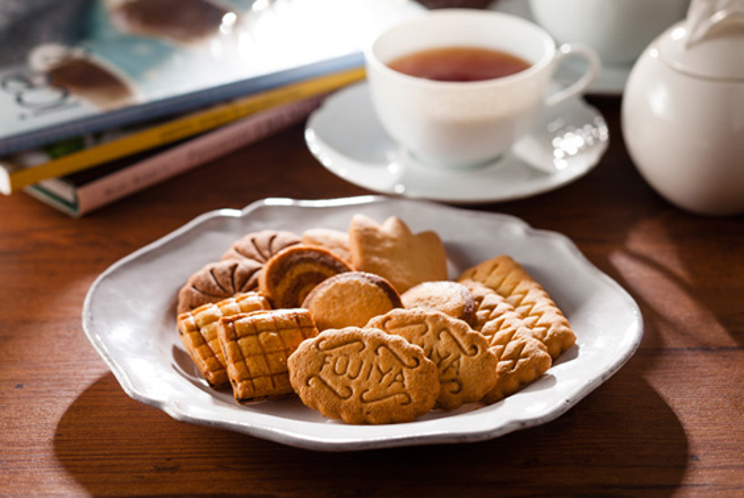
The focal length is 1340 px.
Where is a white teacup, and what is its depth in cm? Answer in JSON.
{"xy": [468, 104], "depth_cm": 62.9}
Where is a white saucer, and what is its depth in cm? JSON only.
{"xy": [487, 183], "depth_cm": 64.7}
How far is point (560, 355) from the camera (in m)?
0.526
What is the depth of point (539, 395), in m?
0.497
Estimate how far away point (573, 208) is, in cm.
65.1
